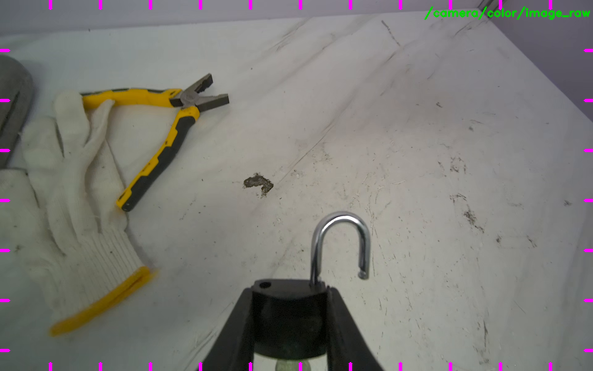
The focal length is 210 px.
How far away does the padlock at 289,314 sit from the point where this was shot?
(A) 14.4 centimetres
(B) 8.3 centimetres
(B) 8.3 centimetres

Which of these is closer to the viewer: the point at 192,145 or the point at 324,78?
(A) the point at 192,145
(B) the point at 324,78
(A) the point at 192,145

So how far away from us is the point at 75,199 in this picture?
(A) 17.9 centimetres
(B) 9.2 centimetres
(A) 17.9 centimetres

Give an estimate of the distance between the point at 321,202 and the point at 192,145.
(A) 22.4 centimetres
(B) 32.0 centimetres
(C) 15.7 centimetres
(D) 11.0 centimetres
(C) 15.7 centimetres

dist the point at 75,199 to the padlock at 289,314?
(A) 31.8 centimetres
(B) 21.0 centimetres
(B) 21.0 centimetres

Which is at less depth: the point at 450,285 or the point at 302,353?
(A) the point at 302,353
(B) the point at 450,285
(A) the point at 302,353

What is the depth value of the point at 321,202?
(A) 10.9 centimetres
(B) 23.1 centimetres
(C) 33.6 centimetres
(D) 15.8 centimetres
(B) 23.1 centimetres

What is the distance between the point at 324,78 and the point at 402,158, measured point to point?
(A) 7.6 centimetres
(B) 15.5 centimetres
(B) 15.5 centimetres

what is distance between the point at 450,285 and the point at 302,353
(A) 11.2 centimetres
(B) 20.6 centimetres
(B) 20.6 centimetres

